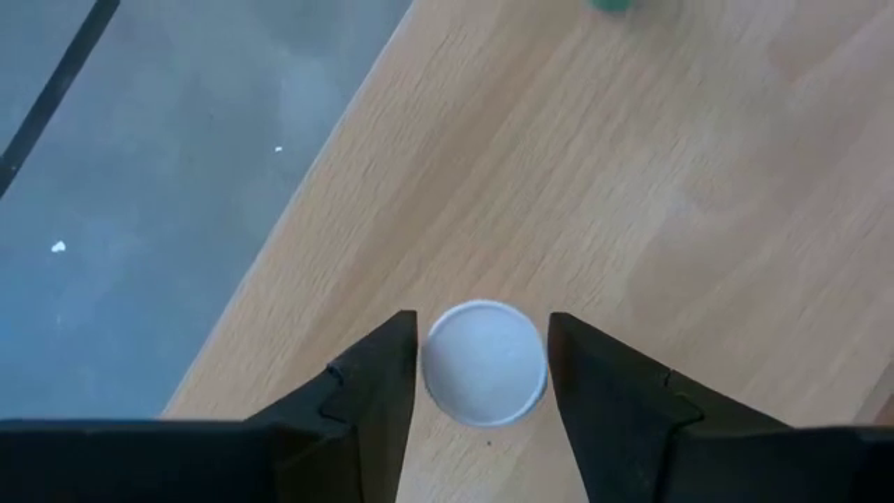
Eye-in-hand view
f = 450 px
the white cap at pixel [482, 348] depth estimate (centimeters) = 9.6
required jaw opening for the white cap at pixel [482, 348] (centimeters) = 2.6
